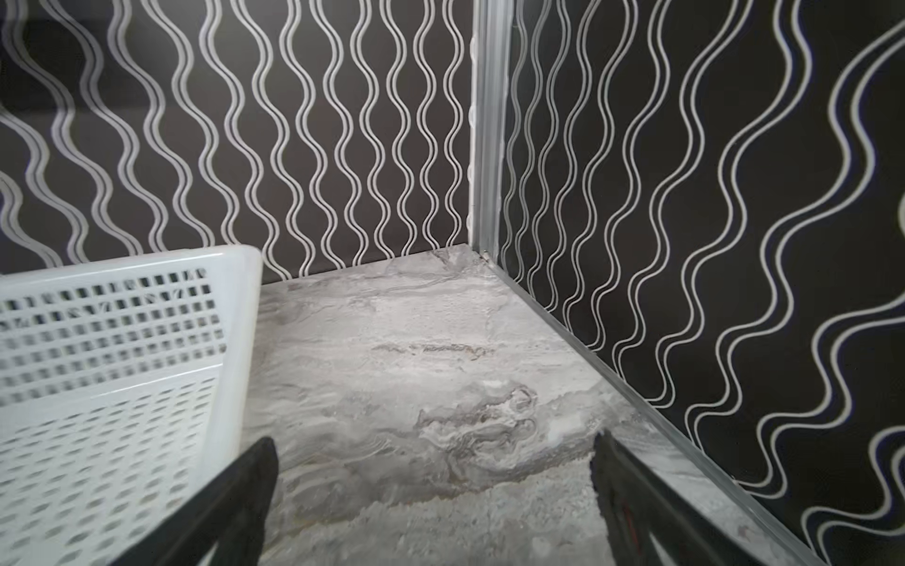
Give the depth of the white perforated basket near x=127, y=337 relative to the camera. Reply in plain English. About 272 mm from the camera.
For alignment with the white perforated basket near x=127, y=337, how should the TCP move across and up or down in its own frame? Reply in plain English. Shift 263 mm left and 80 mm down.
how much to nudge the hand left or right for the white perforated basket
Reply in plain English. 263 mm left.
